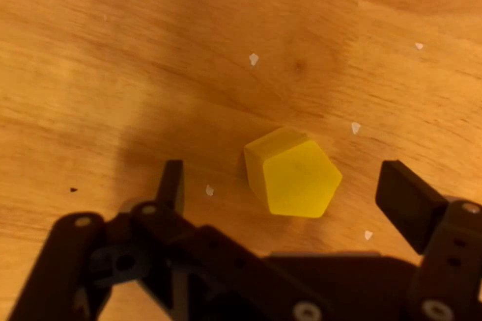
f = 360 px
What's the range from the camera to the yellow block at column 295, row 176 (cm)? 18.0 cm
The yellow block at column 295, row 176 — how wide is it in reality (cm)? 5.3 cm
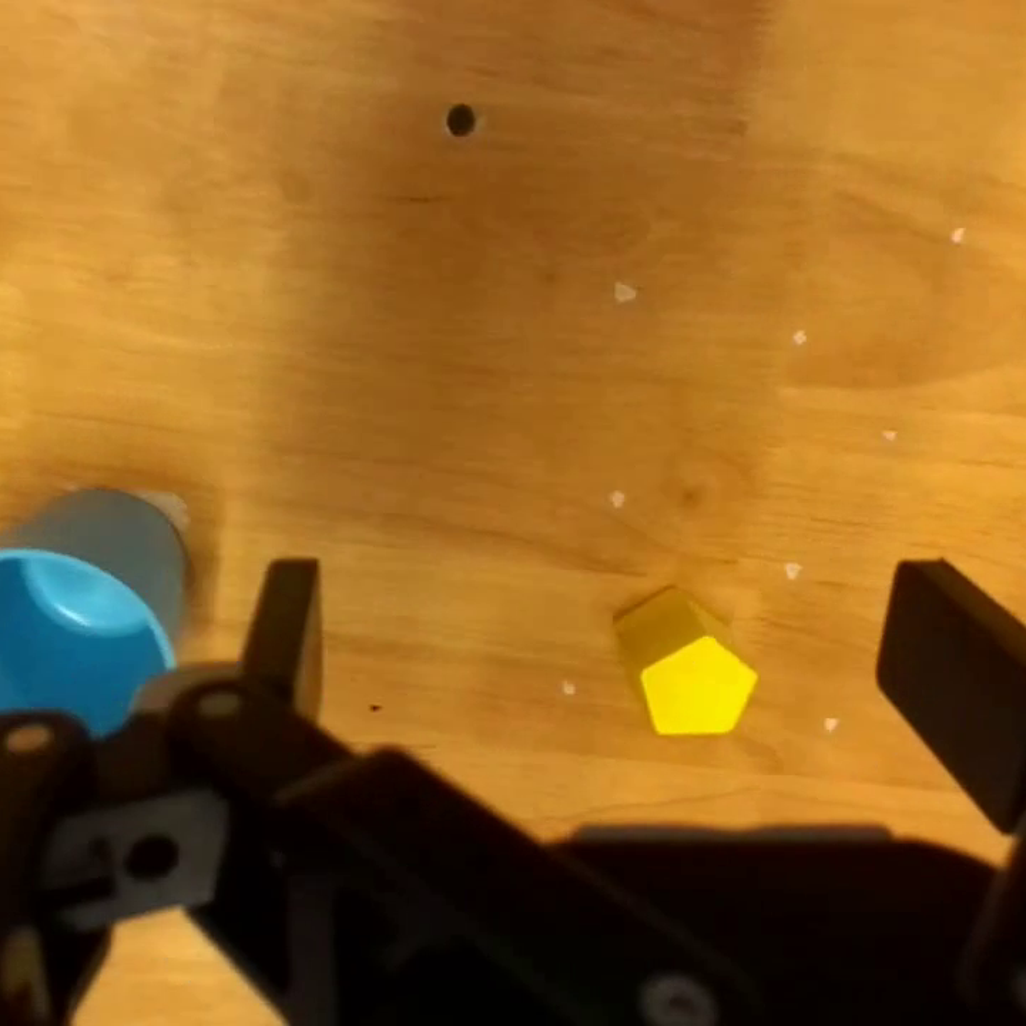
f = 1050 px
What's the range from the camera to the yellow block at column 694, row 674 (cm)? 35.4 cm
